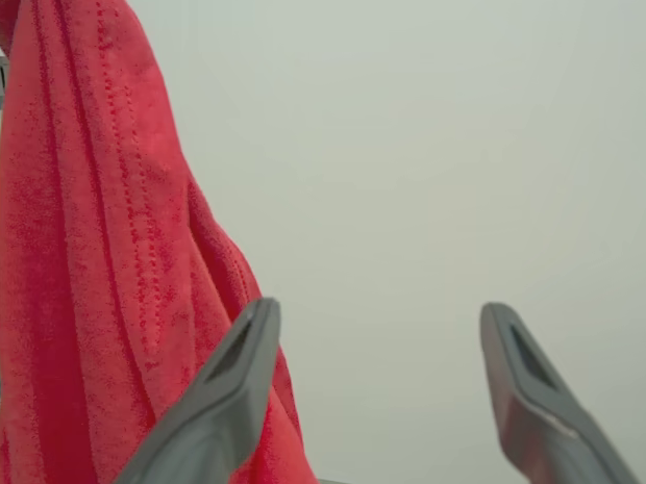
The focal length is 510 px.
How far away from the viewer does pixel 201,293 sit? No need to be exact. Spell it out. sixteen centimetres
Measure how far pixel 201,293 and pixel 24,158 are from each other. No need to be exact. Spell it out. six centimetres
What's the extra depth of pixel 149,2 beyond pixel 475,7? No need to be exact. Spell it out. fifteen centimetres
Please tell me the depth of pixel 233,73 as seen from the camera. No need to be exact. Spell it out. seventy-two centimetres
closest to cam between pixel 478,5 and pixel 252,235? pixel 478,5
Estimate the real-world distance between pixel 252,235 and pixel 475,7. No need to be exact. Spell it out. forty-two centimetres
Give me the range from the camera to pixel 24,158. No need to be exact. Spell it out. fourteen centimetres
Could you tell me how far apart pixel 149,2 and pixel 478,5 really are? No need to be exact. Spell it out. forty-four centimetres
